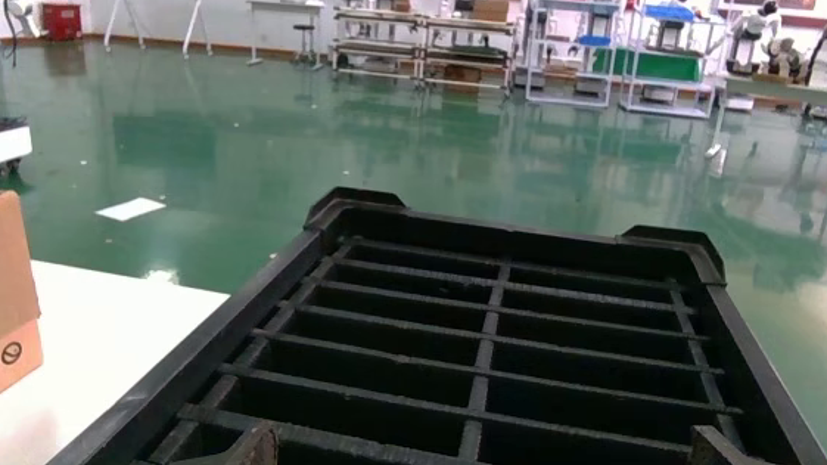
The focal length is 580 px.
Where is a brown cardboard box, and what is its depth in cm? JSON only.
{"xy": [8, 349], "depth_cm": 47.5}
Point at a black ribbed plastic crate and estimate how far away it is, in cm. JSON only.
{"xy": [466, 380], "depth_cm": 34.7}
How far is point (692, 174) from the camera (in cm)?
395.7
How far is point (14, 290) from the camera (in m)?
0.469
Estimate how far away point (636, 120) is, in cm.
547.8
